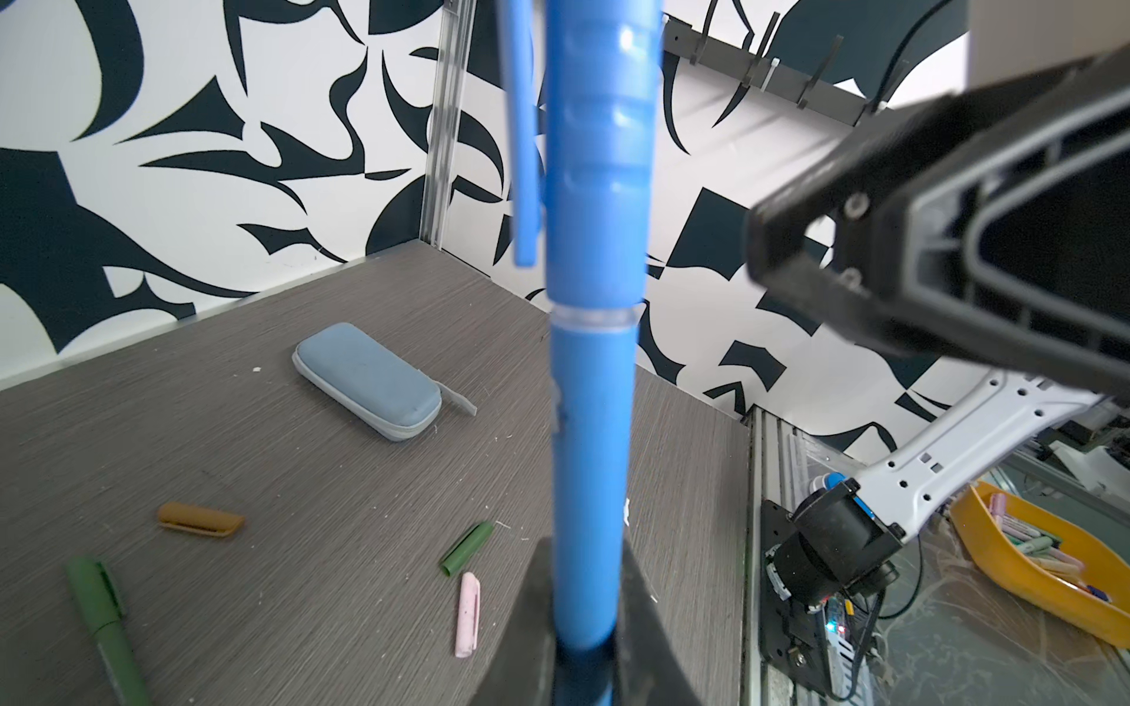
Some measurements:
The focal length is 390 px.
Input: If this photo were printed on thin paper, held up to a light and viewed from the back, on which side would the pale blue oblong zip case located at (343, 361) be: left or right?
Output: right
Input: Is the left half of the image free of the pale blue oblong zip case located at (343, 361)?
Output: no
